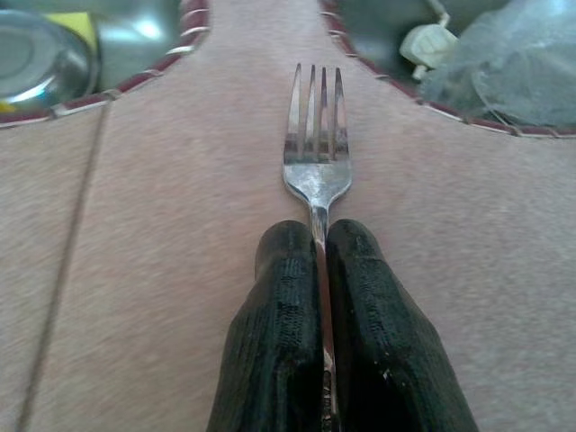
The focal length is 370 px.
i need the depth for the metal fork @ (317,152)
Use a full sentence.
From the look of it, the metal fork @ (317,152) is 12.8 cm from the camera.
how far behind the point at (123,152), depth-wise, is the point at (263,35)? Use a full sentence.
Relative to the camera, the point at (263,35) is deeper than the point at (123,152) by 4.8 cm.
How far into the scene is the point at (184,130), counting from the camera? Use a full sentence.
The range from the camera to the point at (184,130) is 12.7 cm.
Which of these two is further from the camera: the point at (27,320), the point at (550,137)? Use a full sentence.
Checking the point at (27,320) against the point at (550,137), the farther from the camera turns out to be the point at (550,137).
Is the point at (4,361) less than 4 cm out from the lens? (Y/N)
N
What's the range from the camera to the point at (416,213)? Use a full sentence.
The point at (416,213) has a depth from the camera of 11.7 cm.
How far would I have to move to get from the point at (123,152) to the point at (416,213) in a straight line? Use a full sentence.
The point at (123,152) and the point at (416,213) sit about 9.7 cm from each other.
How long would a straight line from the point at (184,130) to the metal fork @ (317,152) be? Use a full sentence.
Between the point at (184,130) and the metal fork @ (317,152), the distance is 4.7 cm.
